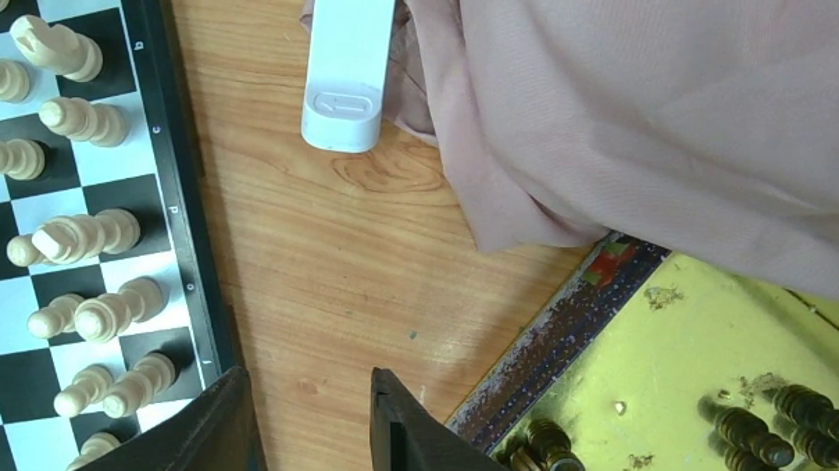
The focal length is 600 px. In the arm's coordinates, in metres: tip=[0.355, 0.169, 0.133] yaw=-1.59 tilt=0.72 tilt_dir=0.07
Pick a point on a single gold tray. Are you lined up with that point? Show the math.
Single gold tray: pixel (639, 378)
Going straight down, the gripper lands at: (341, 312)
Gap right in the image ≈ 0.127 m
Gap up in the image ≈ -0.026 m
Image right, in the arm's axes = (cos(yaw), sin(yaw)) = (cos(-1.59), sin(-1.59)) = (-0.019, -1.000)
Image up, in the arm's axes = (-sin(yaw), cos(yaw)) = (1.000, -0.019)
Move = gap right · image right + gap up · image up = 0.127 · (-0.019, -1.000) + (-0.026) · (1.000, -0.019) = (-0.028, -0.127) m
Target = tip + move = (0.355, 0.169) + (-0.028, -0.127) = (0.327, 0.042) m
Distance to move = √((-0.028)² + (-0.127)²) = 0.130 m
Lined up (within 0.02 m)? 0.130 ≥ 0.02, so no
